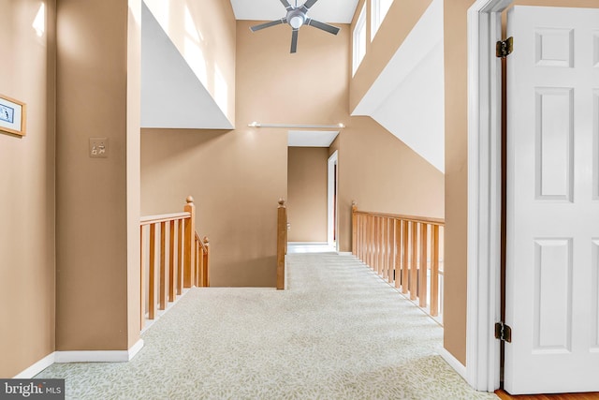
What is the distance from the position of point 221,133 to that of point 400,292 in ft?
13.8

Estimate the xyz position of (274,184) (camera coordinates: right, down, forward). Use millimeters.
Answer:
(-456, -293, 6074)

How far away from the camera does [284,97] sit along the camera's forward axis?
6.03 meters

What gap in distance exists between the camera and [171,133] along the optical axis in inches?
240

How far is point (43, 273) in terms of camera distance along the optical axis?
1.79 m

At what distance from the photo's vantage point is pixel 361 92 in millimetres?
5164

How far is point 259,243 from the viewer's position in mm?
6082

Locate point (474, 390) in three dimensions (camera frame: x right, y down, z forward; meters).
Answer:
(0.86, 0.94, 1.63)

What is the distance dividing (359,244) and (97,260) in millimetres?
4214

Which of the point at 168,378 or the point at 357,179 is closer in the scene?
the point at 168,378

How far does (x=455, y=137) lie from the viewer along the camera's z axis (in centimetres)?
185

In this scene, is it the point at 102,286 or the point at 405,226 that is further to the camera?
the point at 405,226

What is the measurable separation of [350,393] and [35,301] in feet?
5.54

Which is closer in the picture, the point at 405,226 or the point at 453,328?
the point at 453,328

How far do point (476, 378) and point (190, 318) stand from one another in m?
1.96

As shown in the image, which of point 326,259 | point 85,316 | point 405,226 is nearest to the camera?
point 85,316

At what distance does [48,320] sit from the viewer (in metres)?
1.82

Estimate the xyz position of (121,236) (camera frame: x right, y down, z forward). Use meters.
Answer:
(-1.02, 0.21, 1.89)

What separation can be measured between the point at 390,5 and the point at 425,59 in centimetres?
72

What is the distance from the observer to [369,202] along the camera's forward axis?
606 centimetres

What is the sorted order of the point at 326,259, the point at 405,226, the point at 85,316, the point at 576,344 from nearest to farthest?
1. the point at 576,344
2. the point at 85,316
3. the point at 405,226
4. the point at 326,259

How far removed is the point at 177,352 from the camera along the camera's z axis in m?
2.00

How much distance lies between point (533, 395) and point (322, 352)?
3.53 feet
